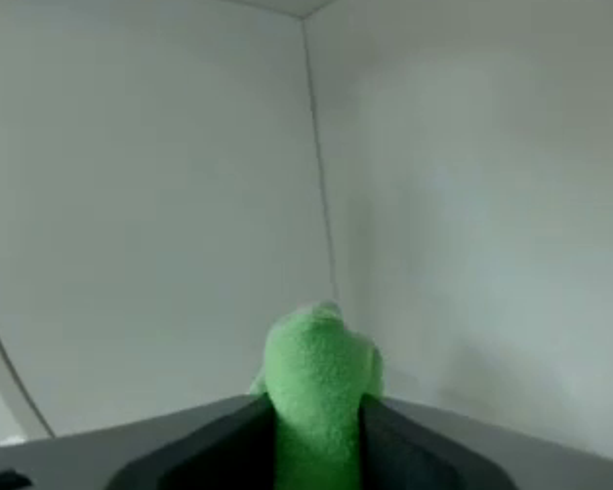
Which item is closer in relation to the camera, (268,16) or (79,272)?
(79,272)

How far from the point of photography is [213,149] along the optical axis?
0.612ft

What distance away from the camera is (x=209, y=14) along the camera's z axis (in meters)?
0.165

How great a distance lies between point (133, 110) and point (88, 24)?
0.058 meters

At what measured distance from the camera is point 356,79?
0.198 meters

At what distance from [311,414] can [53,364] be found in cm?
15.2

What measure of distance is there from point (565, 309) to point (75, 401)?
28.9 cm

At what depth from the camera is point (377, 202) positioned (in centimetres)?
21.5

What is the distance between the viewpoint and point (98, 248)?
14.7 cm

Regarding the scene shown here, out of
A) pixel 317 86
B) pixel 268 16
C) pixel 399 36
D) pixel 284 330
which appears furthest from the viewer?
pixel 317 86

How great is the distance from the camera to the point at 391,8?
0.159m

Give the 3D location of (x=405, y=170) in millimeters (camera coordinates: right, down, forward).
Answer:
(66, -51, 191)

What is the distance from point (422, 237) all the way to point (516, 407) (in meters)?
0.138

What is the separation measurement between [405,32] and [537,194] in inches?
5.00

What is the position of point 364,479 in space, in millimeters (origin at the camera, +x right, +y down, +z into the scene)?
(20, 84, 87)

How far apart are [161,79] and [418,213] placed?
18.5 centimetres

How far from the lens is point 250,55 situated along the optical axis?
192 millimetres

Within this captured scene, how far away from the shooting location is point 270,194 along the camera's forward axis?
0.221 m

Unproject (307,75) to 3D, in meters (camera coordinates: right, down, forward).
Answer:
(0.000, -0.143, 0.229)

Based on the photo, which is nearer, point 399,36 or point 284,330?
point 284,330

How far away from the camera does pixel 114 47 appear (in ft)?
0.439

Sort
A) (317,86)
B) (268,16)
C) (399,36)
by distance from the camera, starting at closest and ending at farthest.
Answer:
(399,36), (268,16), (317,86)

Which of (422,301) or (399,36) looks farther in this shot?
(422,301)
